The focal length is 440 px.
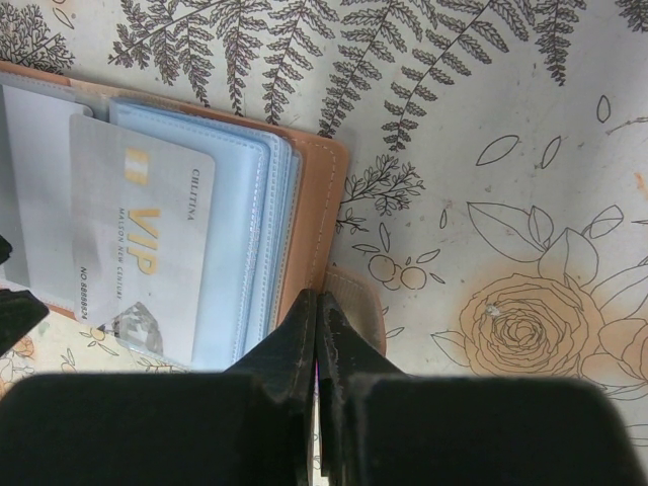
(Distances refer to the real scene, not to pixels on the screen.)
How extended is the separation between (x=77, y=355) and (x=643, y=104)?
24.1 centimetres

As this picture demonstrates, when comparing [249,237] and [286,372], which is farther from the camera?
[249,237]

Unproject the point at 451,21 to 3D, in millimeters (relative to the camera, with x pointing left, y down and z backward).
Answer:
(-33, -58, -114)

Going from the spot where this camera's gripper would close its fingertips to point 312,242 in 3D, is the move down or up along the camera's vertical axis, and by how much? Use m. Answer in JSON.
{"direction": "up", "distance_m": 0.020}

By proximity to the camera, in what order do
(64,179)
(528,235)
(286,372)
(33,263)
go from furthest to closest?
(33,263) → (64,179) → (528,235) → (286,372)

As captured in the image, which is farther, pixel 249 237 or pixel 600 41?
pixel 249 237

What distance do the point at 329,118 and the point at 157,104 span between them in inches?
2.40

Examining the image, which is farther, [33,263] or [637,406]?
[33,263]

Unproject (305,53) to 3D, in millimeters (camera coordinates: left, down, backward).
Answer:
(6, -56, -128)

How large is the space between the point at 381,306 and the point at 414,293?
0.013 meters

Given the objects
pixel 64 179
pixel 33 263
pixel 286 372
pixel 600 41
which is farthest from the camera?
pixel 33 263

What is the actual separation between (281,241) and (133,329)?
7.6cm

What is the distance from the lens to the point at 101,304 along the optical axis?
17.1cm

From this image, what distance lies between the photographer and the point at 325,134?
5.30 inches

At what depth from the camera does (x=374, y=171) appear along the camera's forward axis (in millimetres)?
134

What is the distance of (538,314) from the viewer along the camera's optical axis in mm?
132

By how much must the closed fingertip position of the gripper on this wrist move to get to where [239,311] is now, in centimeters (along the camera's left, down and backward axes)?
(2.7, 0.4, -0.3)

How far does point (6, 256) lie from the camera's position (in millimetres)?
165

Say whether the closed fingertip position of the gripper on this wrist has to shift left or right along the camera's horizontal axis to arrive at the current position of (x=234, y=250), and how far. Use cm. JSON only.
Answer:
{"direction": "left", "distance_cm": 2.7}

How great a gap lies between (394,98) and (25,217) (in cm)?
14.9

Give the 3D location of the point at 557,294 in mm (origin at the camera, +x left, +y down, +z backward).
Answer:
(-69, 15, -128)

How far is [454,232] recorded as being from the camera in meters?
0.132

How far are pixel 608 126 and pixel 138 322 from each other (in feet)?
0.544

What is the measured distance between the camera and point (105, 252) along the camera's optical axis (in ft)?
0.526

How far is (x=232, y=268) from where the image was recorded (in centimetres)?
14.6

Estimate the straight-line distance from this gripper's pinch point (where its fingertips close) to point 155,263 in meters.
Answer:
0.059

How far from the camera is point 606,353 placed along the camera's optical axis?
0.425 ft
